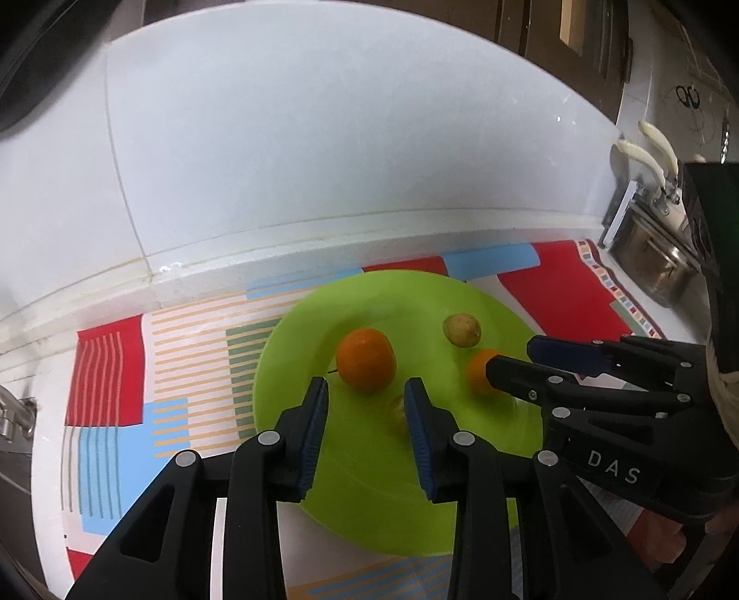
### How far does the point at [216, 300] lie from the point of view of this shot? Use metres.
0.214

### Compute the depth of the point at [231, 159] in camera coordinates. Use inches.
6.6

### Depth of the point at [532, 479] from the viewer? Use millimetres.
58

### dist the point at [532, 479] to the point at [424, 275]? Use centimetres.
20.6

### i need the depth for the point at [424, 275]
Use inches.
9.9

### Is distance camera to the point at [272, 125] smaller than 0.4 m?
Yes.

